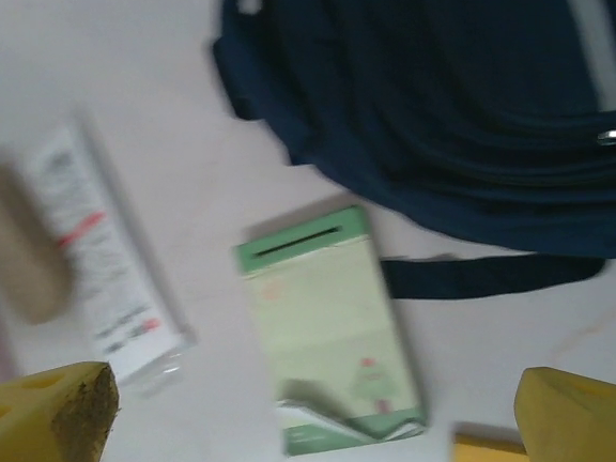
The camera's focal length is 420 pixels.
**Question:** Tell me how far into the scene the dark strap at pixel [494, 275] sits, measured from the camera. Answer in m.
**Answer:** The dark strap at pixel [494, 275] sits about 0.249 metres away.

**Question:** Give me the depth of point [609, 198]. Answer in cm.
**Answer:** About 17.5 centimetres from the camera.

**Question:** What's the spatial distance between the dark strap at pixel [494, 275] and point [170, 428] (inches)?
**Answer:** Estimated: 10.1 inches.

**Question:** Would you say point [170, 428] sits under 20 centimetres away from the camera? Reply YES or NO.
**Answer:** NO

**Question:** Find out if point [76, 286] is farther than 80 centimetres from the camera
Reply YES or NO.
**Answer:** NO

